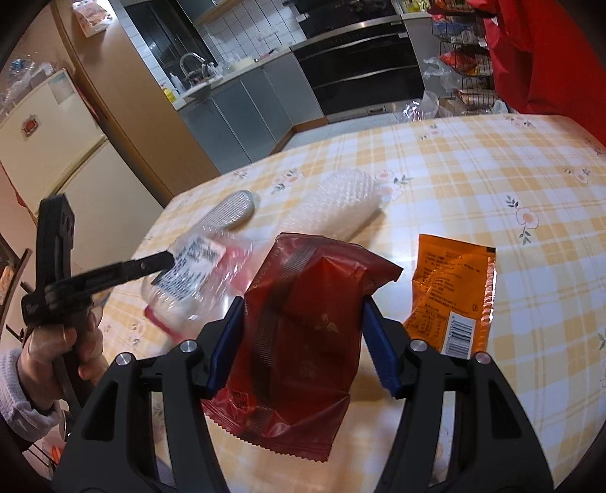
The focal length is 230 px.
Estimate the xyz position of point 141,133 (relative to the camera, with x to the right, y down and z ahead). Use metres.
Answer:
(-0.719, -0.488, 0.768)

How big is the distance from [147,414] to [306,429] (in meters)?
0.08

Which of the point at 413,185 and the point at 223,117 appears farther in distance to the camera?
the point at 223,117

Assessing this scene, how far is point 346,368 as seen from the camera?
11.0 cm

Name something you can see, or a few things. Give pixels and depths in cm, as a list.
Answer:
- dark red wrapper [303,341]: 10.6 cm
- white bubble-wrap roll [337,205]: 21.8 cm
- orange wrapper [451,292]: 15.0 cm
- checked tablecloth [492,171]: 21.3 cm

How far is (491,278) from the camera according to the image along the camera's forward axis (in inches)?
5.74

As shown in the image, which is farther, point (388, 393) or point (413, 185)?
point (413, 185)

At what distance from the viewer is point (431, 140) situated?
1.004 ft

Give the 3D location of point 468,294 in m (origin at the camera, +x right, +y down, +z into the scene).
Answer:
(0.128, 0.040, 0.145)

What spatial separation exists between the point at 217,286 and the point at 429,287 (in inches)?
6.96

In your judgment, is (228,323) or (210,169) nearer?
(228,323)

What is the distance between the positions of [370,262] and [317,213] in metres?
0.12

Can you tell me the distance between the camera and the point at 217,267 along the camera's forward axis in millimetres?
207

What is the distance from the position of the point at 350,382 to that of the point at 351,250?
0.242 ft

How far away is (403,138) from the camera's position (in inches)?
13.44

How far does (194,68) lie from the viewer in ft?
4.74

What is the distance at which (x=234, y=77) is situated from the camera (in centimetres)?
130.2

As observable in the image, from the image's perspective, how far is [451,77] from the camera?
0.83 meters
